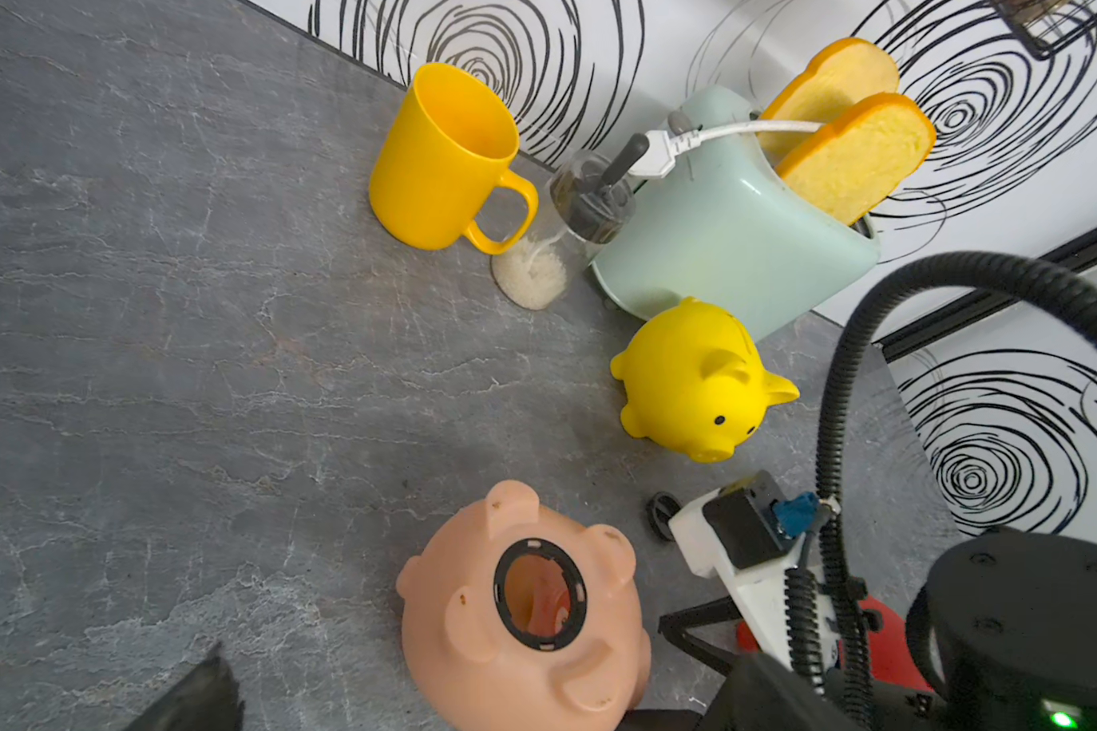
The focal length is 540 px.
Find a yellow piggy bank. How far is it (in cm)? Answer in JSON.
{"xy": [689, 368], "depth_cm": 39.6}
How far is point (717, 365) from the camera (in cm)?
38.1
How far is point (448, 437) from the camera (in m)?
0.358
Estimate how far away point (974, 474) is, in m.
0.731
